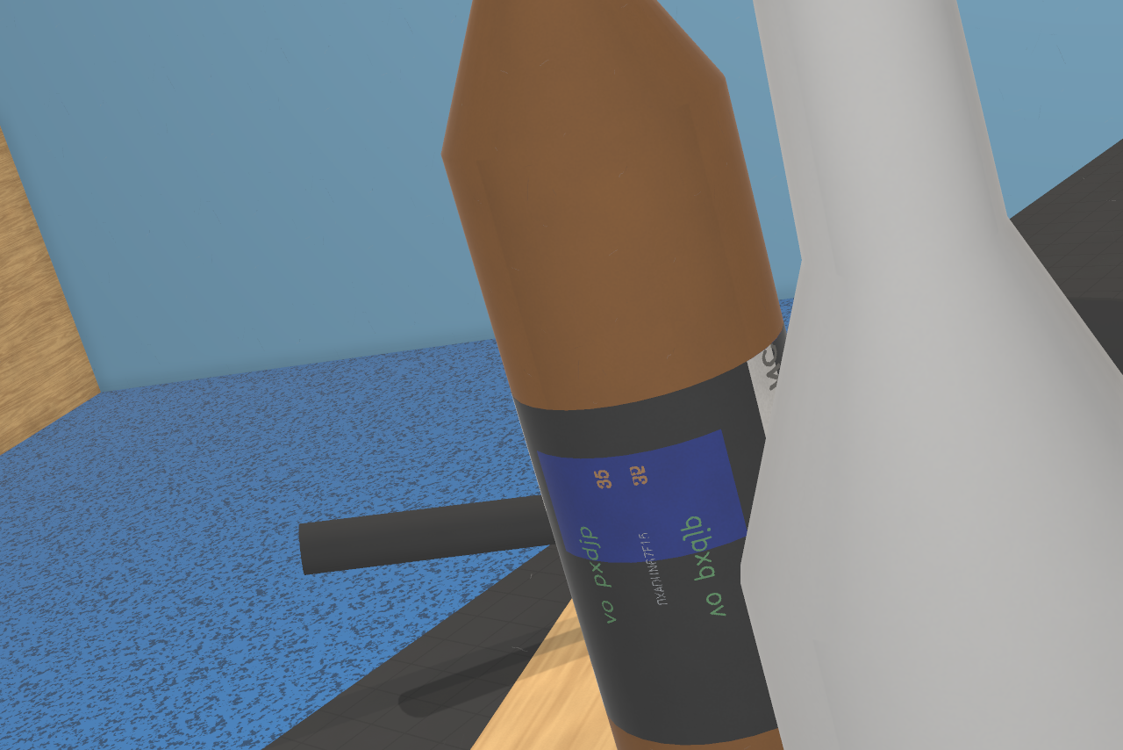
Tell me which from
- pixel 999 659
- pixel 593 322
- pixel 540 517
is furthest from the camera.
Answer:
pixel 540 517

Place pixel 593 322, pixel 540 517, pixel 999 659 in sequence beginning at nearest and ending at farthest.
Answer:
pixel 999 659
pixel 593 322
pixel 540 517

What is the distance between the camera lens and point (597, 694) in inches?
25.01

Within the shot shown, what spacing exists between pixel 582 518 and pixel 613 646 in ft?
0.15

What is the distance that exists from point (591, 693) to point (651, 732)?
126 millimetres

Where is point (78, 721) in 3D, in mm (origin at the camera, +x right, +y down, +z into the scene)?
(-675, 484, 2267)

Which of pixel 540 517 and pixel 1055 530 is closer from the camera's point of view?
pixel 1055 530

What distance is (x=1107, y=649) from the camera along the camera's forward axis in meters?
0.23

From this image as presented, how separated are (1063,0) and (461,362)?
1396 mm

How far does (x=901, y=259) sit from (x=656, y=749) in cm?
30.9

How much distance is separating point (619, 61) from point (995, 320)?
0.23 m

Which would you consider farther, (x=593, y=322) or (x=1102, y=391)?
(x=593, y=322)

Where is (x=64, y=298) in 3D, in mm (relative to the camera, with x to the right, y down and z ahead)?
(-1219, -188, 3979)

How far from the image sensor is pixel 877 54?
9.05 inches

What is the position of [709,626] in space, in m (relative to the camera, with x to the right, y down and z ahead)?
(0.045, 0.076, 0.490)

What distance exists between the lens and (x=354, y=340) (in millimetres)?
3693

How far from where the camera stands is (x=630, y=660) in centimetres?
50.5

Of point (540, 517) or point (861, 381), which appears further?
point (540, 517)

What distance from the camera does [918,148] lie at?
23.4cm

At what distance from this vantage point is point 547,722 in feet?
2.05

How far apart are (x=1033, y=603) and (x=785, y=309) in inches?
117.04

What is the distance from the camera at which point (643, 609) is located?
49.3 cm

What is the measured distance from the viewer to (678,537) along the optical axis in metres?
0.48
